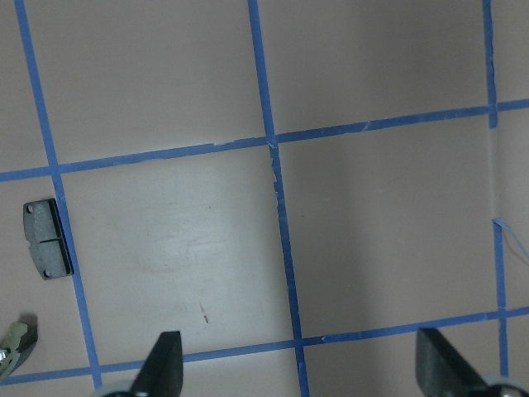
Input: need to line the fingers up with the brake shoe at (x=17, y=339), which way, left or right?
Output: Confirmed: left.
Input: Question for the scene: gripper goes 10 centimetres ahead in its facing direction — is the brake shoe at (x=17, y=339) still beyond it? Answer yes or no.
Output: Yes
